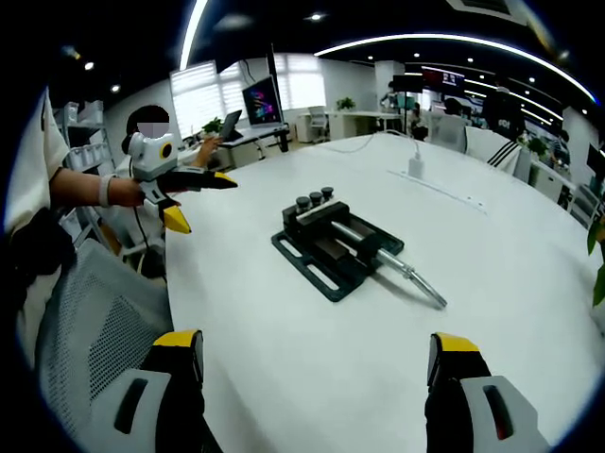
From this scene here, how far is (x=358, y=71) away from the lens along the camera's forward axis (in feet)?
12.225

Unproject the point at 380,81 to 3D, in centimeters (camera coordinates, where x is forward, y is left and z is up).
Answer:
(369.9, -176.1, 400.8)

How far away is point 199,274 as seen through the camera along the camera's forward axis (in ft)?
0.867

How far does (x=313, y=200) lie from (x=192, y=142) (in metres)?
3.403

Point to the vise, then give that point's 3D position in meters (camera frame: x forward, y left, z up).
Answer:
(339, 247), at (0.242, -0.035, -0.010)

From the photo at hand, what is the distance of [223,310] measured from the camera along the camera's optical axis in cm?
21.1

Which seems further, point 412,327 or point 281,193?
point 281,193

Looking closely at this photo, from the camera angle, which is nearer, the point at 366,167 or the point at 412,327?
the point at 412,327

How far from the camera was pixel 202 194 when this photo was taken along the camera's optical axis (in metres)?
0.532

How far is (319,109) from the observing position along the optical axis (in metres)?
3.623

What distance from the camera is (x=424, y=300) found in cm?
18.9

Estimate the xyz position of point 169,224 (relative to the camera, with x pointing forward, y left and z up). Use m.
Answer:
(0.208, 0.179, 0.019)

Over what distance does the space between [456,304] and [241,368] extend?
0.236 meters

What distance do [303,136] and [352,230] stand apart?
4.453 m

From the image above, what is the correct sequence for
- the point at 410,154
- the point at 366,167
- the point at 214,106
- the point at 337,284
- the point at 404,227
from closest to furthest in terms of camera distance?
the point at 337,284 → the point at 404,227 → the point at 366,167 → the point at 410,154 → the point at 214,106

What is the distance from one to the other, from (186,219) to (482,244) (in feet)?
1.994

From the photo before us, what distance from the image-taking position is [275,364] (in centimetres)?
15.7

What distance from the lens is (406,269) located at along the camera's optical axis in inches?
7.44
